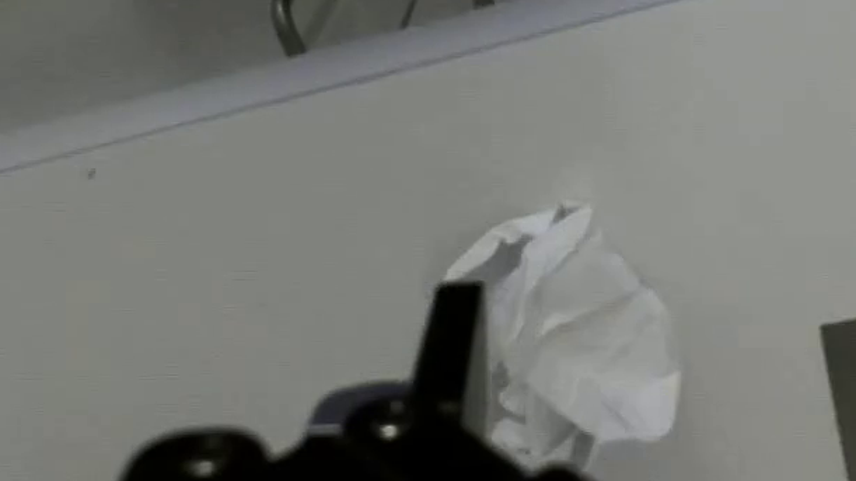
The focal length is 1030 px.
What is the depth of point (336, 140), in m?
0.316
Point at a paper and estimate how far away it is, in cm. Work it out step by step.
Location: (587, 375)
Edge pixels: (535, 214), (596, 443)
Apparent size = sqrt((596 - 535)^2 + (443 - 214)^2) = 237 px
Physical size ≈ 7.4 cm
Depth = focal length * physical size / apparent size = 1030 * 7.4 / 237 = 32.2 cm
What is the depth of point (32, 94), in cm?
45.3
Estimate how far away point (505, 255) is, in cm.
32.7
